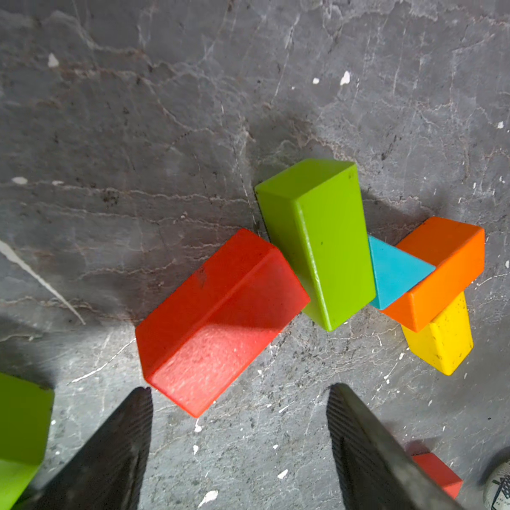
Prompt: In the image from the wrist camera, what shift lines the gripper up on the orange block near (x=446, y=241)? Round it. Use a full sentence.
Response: Along its own axes, the gripper should go toward the orange block near (x=446, y=241) by 11 cm right and 2 cm up.

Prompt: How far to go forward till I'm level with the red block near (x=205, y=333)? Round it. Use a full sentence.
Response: The along-axis distance from the fingertips to the red block near (x=205, y=333) works out to 1 cm.

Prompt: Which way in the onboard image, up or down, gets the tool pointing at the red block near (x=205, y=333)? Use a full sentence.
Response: For the fingers to point right at the red block near (x=205, y=333), the wrist-cam view says move up.

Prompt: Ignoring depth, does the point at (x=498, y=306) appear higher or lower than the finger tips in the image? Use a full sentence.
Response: In the image, the point at (x=498, y=306) appears higher than the finger tips.

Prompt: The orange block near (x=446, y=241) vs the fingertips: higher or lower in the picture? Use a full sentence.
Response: In the picture, the orange block near (x=446, y=241) appears higher than the fingertips.

